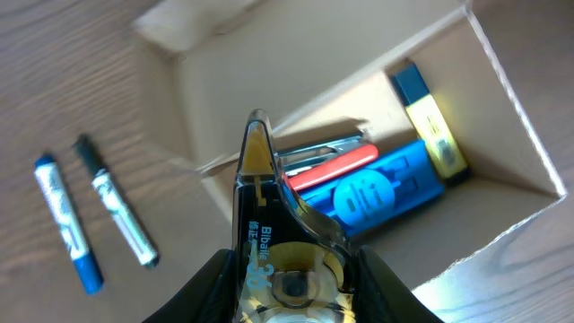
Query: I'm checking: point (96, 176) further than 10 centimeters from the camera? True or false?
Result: True.
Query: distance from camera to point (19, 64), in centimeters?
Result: 27.3 centimeters.
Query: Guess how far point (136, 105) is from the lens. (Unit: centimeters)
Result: 27.6 centimeters.
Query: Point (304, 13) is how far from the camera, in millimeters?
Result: 221 millimeters.
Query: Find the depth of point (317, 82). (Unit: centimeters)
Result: 18.2 centimeters.
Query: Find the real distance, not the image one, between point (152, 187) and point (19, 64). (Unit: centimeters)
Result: 16.8 centimeters.
